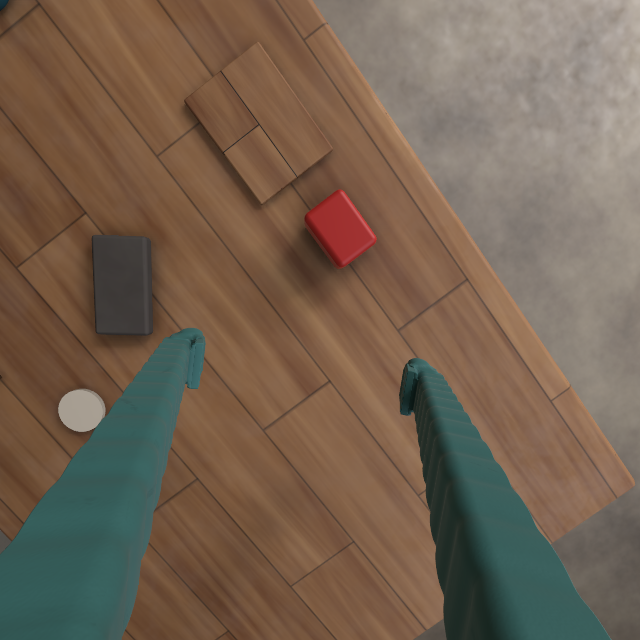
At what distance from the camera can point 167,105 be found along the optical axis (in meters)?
0.41

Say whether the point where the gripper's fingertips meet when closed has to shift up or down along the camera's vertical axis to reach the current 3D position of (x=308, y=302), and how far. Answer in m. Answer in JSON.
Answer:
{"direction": "up", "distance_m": 0.069}

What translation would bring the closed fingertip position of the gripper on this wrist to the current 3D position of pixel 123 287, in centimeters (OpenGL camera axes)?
(-24.1, 8.7, -11.7)

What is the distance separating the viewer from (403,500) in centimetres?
48.0

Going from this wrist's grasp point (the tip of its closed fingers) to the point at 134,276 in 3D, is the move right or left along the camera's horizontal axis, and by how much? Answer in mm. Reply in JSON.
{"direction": "left", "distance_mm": 226}

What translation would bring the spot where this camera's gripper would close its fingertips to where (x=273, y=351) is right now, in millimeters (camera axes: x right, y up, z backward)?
(-51, 1, -150)

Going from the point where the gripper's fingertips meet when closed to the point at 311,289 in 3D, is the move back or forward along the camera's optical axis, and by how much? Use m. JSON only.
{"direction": "forward", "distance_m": 0.143}

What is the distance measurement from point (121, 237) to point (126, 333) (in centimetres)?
12.4

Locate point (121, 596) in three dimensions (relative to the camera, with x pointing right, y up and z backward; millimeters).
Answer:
(-36, -50, -58)

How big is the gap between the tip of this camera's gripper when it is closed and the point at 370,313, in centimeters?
18.0

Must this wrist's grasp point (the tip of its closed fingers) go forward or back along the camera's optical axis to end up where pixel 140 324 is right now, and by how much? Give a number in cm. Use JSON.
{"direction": "forward", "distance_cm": 12.3}

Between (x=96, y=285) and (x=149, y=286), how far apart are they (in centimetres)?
6.4

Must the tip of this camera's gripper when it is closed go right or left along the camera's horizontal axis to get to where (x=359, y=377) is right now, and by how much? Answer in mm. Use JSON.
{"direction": "right", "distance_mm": 71}

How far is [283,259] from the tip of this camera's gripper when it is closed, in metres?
0.19

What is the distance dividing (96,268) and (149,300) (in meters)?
0.07

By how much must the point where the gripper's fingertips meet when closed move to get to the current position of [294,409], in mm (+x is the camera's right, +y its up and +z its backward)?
(-22, -83, -160)

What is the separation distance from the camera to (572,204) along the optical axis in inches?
47.49

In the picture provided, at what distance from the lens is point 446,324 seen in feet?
1.49

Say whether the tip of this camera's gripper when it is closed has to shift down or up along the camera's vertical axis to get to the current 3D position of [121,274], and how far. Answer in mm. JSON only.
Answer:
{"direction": "up", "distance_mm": 104}

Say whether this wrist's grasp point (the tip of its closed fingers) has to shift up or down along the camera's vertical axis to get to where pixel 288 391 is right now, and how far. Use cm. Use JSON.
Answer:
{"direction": "down", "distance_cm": 5.7}
